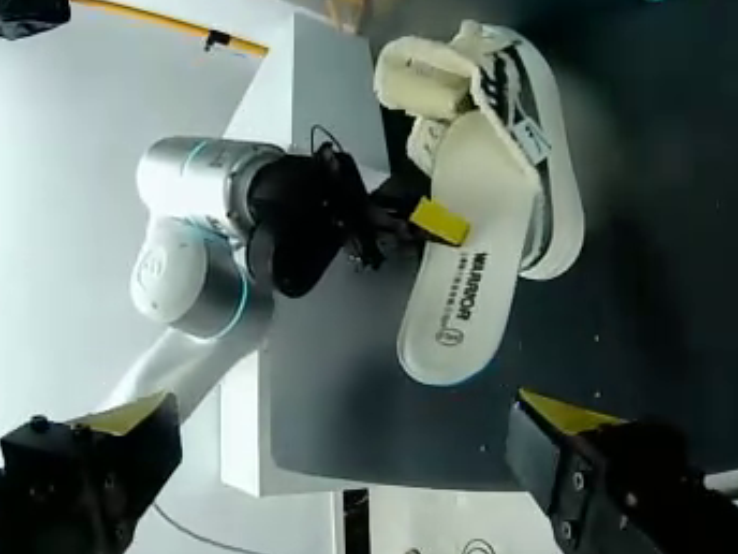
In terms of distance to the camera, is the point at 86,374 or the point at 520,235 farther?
the point at 86,374

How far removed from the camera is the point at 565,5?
34.6 centimetres

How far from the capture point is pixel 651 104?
27.5cm

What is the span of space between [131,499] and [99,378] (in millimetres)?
1598

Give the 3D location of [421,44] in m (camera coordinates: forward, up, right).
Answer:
(0.316, 0.179, 0.043)

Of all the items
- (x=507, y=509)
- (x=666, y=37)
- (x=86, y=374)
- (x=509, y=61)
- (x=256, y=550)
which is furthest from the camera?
(x=256, y=550)

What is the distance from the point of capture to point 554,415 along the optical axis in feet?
0.317

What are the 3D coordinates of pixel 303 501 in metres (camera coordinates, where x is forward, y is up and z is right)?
(1.652, -0.909, -0.252)

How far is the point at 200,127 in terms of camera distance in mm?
1774

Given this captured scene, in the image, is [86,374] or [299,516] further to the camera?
[299,516]

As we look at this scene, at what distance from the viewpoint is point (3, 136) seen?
4.280 feet

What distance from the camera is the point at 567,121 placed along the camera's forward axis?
0.345m

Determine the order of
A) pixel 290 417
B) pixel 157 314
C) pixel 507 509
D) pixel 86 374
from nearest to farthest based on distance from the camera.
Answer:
pixel 157 314 → pixel 290 417 → pixel 507 509 → pixel 86 374

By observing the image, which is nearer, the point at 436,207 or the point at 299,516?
the point at 436,207

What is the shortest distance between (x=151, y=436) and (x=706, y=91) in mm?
363

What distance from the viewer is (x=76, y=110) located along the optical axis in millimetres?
1493

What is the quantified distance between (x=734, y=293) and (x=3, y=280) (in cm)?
184.3

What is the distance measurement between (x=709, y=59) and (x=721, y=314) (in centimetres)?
18.0

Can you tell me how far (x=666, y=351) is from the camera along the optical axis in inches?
9.94

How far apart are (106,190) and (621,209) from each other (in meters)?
1.747

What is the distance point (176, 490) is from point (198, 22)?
208.7 centimetres

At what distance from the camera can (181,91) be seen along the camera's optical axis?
5.751 ft

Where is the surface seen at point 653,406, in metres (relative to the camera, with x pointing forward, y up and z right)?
(0.253, -0.091, 0.192)
